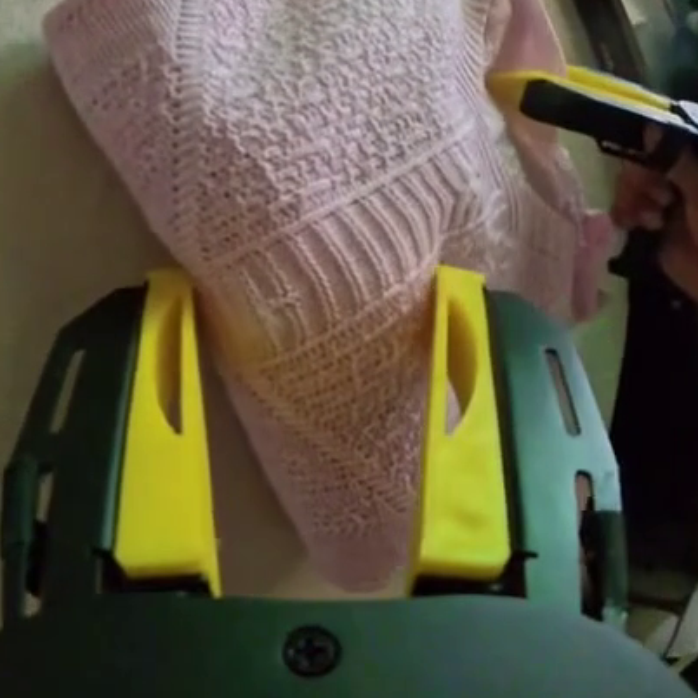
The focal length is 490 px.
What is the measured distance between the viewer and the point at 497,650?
0.170ft

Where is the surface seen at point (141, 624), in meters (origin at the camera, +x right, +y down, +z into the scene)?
(-0.024, 0.034, 0.051)

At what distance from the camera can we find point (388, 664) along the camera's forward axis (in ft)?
0.166

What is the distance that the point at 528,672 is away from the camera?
50 mm

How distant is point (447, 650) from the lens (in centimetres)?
5.2

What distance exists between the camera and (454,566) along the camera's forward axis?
0.067 metres

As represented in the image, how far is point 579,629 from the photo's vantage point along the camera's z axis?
5.4cm

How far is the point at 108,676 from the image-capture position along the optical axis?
46 millimetres

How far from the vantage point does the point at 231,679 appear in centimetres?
4.8

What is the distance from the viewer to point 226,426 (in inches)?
5.33
